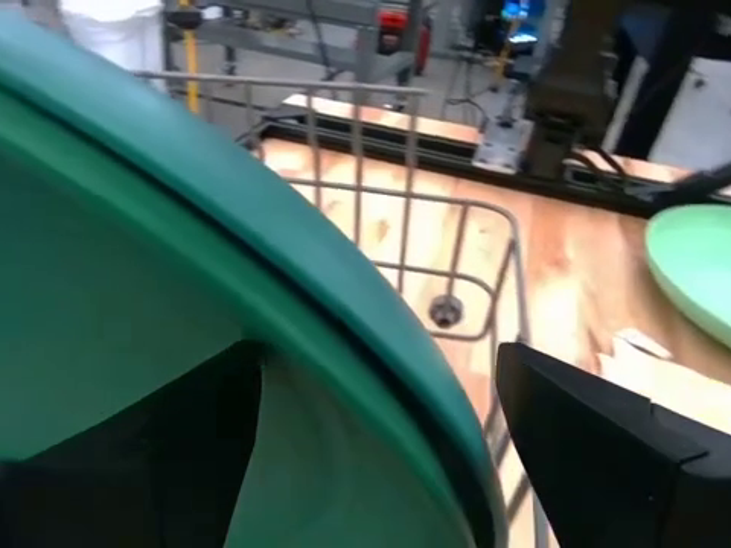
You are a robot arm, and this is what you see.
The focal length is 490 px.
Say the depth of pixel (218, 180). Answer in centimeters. Estimated at 7.0 centimeters.
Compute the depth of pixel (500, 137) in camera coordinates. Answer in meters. 0.702 meters, roughly.
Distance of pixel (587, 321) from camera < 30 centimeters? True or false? false
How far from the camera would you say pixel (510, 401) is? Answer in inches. About 4.0 inches.
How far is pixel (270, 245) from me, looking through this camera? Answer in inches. 2.8 inches from the camera.
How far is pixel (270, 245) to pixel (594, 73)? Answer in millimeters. approx 555 millimeters
